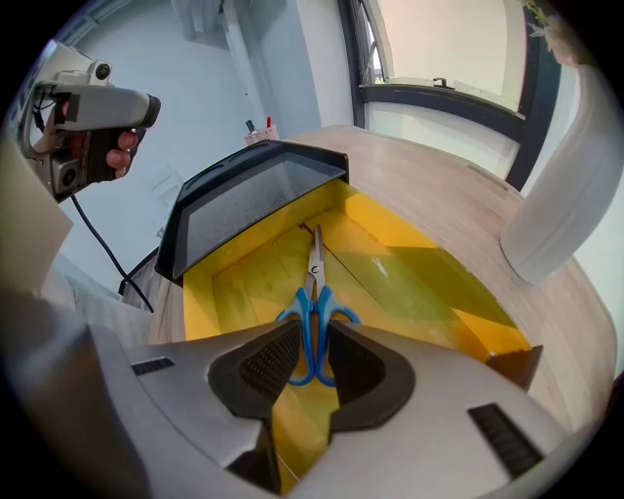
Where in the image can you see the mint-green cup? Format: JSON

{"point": null}

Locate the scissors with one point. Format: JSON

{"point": [315, 271]}

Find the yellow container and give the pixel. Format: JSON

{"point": [414, 277]}

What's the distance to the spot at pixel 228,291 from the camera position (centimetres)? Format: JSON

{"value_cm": 14.5}

